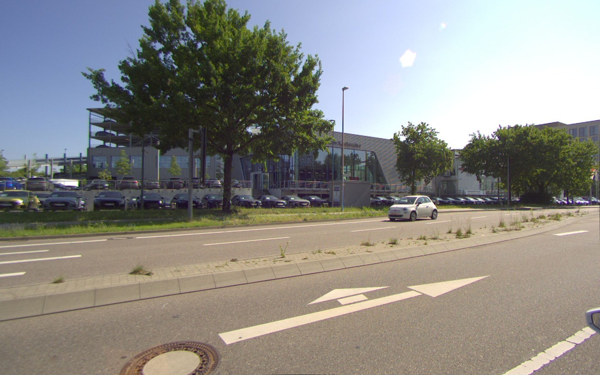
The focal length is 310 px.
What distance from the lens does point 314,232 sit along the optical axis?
36.7 ft

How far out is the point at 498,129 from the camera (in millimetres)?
41744

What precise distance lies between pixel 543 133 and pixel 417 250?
43.7 metres

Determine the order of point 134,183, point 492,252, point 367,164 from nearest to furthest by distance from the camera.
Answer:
point 492,252 → point 134,183 → point 367,164

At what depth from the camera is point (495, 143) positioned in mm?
40303

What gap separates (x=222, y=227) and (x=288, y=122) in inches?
453

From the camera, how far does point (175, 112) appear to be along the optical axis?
15.6m

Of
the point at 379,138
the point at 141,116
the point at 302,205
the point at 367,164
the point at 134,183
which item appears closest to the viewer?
the point at 141,116

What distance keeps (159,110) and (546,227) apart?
18317mm

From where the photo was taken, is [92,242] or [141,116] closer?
[92,242]

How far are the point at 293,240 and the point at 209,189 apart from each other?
108ft

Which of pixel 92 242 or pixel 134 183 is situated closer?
pixel 92 242

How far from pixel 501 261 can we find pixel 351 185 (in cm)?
2517

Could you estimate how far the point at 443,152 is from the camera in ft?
100

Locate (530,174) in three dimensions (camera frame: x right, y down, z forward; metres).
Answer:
(32.91, -2.14, 44.33)

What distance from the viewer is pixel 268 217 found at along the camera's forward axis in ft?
57.5

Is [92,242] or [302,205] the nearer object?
[92,242]

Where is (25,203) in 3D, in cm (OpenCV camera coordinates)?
(-1546, 76, 1717)

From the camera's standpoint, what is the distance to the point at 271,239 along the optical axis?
373 inches

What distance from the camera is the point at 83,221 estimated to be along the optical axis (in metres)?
14.0

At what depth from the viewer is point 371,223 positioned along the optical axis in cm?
1542

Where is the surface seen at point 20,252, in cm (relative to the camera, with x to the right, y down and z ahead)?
(-698, 150, 763)

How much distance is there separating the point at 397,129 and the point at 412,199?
16.4 meters
